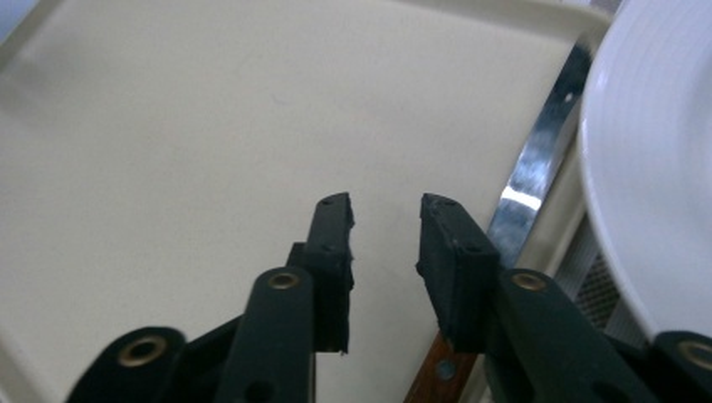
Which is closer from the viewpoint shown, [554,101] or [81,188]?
[554,101]

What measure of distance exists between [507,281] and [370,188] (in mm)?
94

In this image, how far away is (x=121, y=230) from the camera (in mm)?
190

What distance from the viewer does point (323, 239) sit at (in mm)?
81

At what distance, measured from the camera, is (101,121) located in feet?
0.73

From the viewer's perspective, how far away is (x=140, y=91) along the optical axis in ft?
0.73

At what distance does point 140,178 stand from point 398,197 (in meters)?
0.14

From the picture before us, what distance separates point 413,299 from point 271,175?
0.09 m

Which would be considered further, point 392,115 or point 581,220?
point 392,115

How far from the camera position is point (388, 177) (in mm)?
159

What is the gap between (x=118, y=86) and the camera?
0.23 meters

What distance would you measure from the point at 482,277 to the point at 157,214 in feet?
0.56

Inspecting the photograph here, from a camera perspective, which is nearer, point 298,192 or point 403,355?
point 403,355

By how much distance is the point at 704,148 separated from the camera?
11.3 centimetres

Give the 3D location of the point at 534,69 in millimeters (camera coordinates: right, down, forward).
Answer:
(78, -57, 156)

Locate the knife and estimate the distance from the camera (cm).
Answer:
(538,168), 13.8 cm

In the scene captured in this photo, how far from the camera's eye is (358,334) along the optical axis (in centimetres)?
14.0

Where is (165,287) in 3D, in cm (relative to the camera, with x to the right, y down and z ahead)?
(-8.9, 4.1, 17.1)
